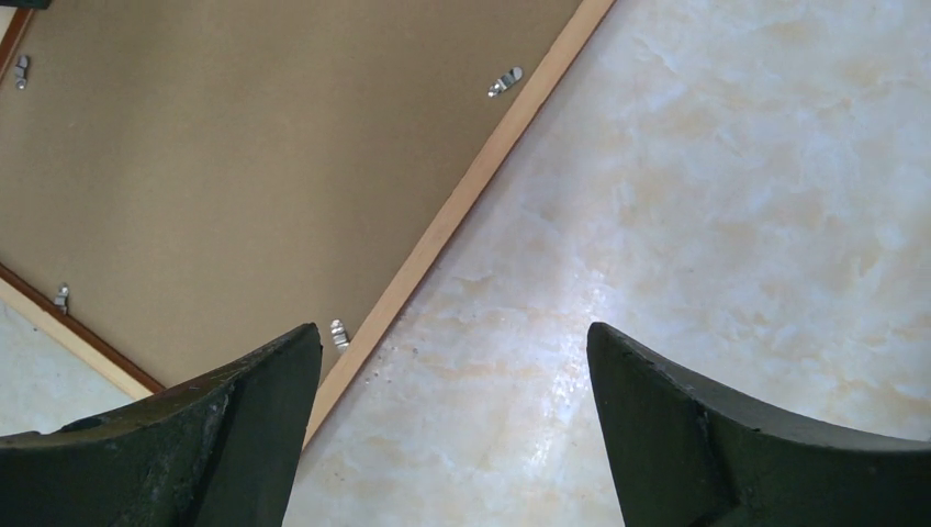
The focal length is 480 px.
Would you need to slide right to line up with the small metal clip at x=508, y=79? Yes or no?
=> Yes
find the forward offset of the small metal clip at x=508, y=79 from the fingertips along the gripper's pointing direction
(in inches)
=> 7.3
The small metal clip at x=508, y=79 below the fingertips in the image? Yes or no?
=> No
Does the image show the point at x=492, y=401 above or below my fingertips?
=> Below
